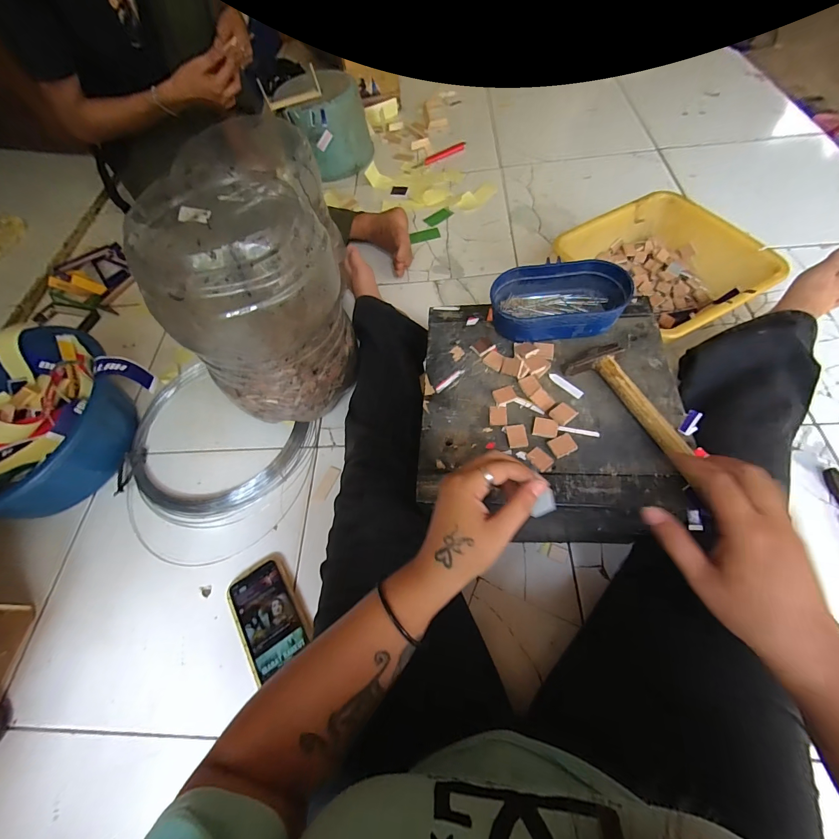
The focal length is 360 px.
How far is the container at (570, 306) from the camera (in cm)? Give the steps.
Opposite edges: (491, 309), (634, 292)
Actual size ≈ 17.4 cm
Size in pixels = √((634 − 491)² + (309 − 292)²) = 144 px
Distance from the camera = focal length × actual size ÷ size in pixels = 360 × 17.4 ÷ 144 = 43.5 cm
